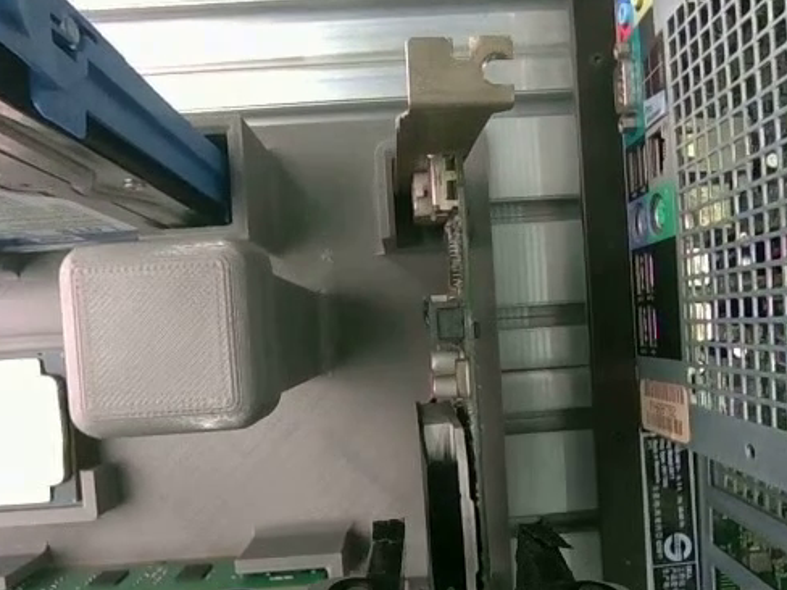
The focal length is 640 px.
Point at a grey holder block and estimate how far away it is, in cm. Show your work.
Position in the image: (305, 547)
Opposite edges: (244, 551), (350, 551)
Size in pixels = 350 - 244 = 106 px
Actual size ≈ 3.7 cm
Depth = focal length · actual size / size in pixels = 640 · 3.7 / 106 = 22.3 cm
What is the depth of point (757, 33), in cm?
13.7
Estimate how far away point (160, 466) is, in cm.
23.0
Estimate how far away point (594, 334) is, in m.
0.224
